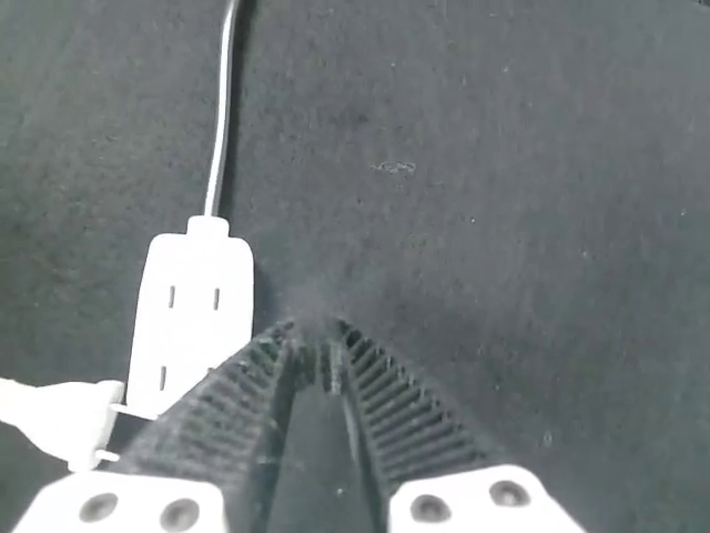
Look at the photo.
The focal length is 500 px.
the point at 242,398 range from camera:
0.098 metres
the point at 242,398 to the point at 133,350 straight line:
0.069 metres
estimated 3D distance, the point at 105,418 to the point at 94,290:
0.038 metres
